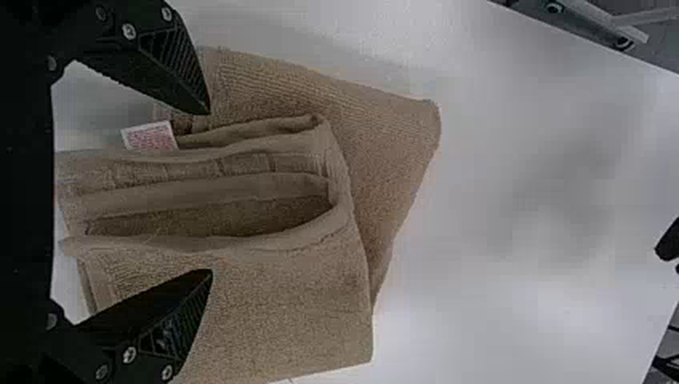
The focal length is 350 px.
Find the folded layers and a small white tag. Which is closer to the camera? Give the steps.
Folded layers: at (265, 199), depth ≈ 22.1 cm
Small white tag: at (149, 136), depth ≈ 19.5 cm
Compare the depths: 19.5 < 22.1
Answer: small white tag
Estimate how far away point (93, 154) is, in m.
0.188
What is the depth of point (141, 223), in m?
0.207
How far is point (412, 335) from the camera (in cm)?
33.5
